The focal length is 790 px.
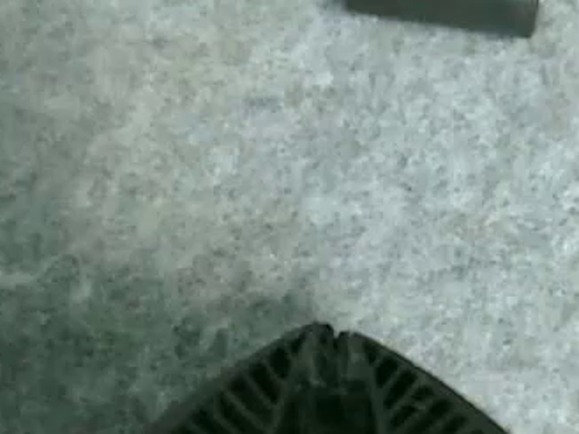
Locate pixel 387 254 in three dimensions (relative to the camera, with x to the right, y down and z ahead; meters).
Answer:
(0.017, 0.007, 0.135)

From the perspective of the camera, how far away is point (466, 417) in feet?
0.332

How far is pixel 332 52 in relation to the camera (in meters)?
0.143

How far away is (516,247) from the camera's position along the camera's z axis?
13.3 centimetres

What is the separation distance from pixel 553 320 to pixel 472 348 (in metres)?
0.015

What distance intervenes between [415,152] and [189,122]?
40 mm

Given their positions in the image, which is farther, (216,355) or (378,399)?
(216,355)

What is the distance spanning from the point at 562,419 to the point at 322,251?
0.160ft

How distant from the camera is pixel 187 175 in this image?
143mm

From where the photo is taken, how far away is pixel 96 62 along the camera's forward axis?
148 mm

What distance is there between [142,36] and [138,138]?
0.019 m

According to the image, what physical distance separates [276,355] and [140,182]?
1.73 inches

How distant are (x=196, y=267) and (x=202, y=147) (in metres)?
0.021

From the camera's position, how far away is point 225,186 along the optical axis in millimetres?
141

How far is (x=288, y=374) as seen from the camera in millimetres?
115

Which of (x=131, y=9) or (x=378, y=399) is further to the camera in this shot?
(x=131, y=9)

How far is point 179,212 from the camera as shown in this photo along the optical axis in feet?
0.464

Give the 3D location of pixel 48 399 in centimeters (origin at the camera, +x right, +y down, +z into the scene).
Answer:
(-4.0, 3.0, 14.0)

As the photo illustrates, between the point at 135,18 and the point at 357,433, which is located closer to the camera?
the point at 357,433

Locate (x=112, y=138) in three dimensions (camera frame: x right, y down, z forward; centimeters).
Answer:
(-3.1, -1.4, 14.5)

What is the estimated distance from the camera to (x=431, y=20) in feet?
0.448
